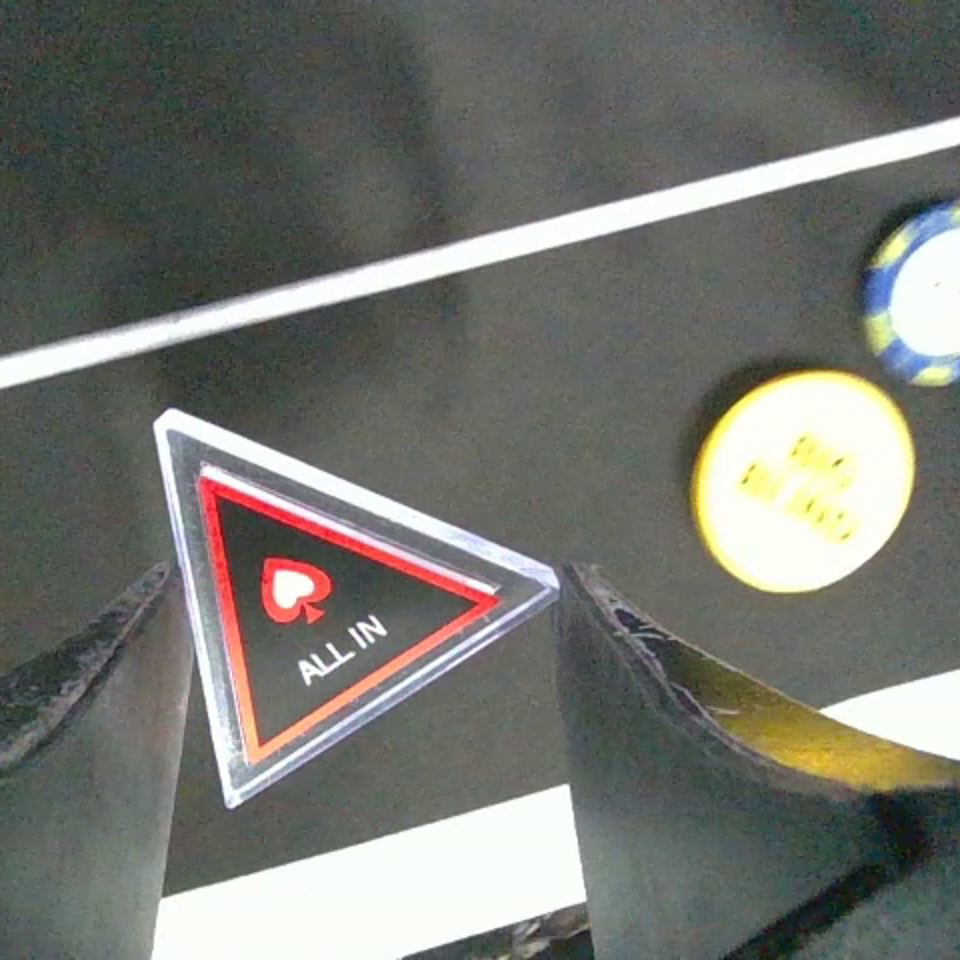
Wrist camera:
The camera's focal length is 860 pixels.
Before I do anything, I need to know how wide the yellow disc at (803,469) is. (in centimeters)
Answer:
My estimate is 5 cm.
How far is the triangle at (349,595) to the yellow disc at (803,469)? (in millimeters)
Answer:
roughly 118 mm
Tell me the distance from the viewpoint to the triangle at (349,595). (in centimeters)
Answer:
The triangle at (349,595) sits about 14 cm away.
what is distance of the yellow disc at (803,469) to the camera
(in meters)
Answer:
About 0.20 m.
